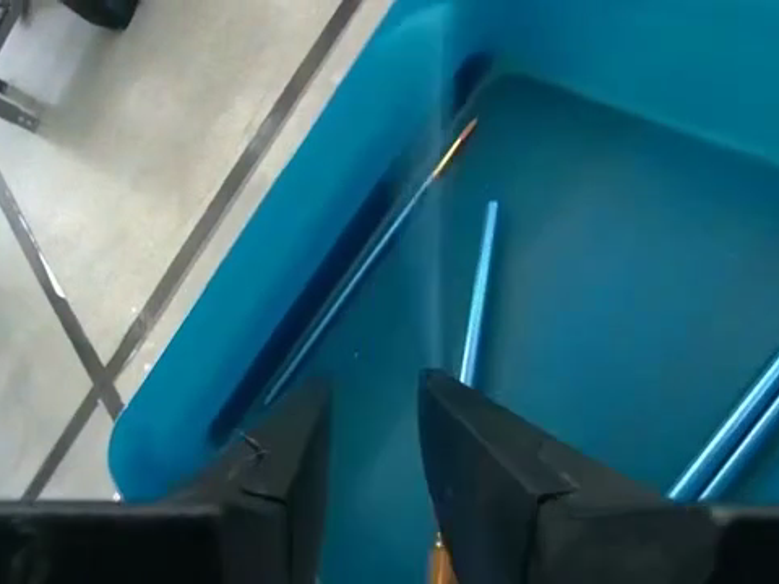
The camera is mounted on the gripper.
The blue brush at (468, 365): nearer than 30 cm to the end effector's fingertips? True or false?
True.
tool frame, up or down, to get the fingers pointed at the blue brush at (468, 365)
Down.
